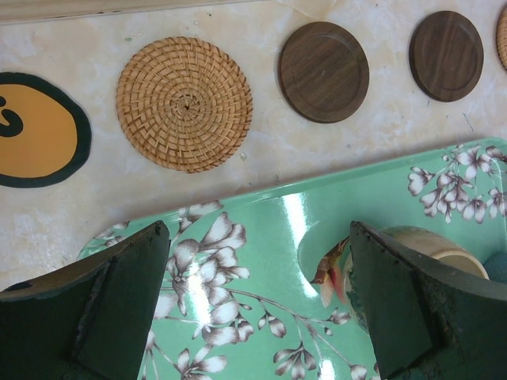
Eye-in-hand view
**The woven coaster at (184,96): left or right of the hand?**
Left

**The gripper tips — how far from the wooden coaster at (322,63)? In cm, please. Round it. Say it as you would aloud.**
Nineteen centimetres

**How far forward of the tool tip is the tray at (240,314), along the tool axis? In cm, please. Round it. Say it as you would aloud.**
One centimetre

